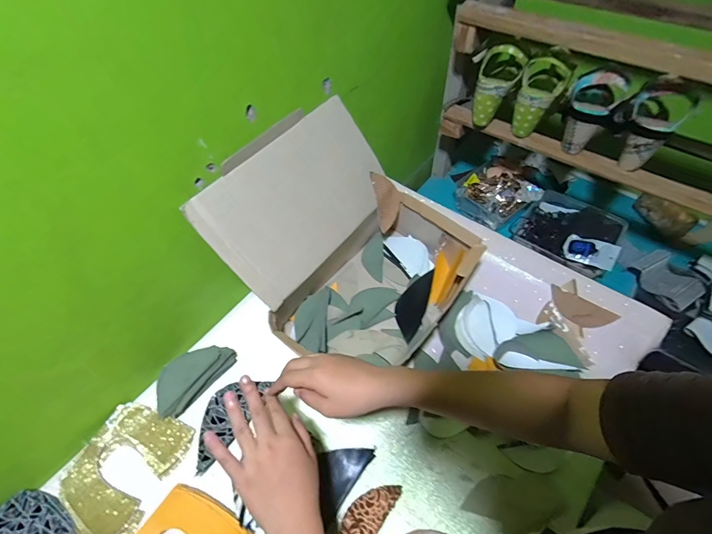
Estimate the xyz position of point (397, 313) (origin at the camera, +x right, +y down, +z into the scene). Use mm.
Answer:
(74, 81, 613)

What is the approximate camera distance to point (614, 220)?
0.774 metres

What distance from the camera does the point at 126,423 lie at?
519 millimetres

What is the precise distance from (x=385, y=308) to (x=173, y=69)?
0.456 meters

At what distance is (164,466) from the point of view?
19.58 inches

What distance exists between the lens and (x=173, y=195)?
42.4 cm

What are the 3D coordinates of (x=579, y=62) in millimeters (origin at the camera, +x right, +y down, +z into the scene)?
(379, -348, 590)

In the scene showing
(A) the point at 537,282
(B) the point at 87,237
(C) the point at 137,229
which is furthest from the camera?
(A) the point at 537,282

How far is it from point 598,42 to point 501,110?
0.305 metres

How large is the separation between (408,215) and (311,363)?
0.375 m

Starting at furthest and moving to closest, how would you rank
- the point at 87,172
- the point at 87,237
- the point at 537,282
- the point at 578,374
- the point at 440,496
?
1. the point at 537,282
2. the point at 578,374
3. the point at 440,496
4. the point at 87,237
5. the point at 87,172

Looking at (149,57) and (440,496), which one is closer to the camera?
(149,57)

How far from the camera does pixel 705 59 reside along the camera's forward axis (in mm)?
468

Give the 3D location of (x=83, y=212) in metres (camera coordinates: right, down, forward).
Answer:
(-0.278, -0.055, 0.355)

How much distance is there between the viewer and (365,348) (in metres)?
0.573

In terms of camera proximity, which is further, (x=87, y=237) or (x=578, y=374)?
(x=578, y=374)

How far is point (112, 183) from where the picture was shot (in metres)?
0.358

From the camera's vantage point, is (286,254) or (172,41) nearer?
(172,41)

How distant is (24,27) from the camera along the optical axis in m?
0.261

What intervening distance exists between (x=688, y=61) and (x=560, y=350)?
0.438 meters

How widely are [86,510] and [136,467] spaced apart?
0.219 ft

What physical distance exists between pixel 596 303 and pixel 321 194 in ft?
1.671

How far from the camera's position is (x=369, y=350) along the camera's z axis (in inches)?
22.48
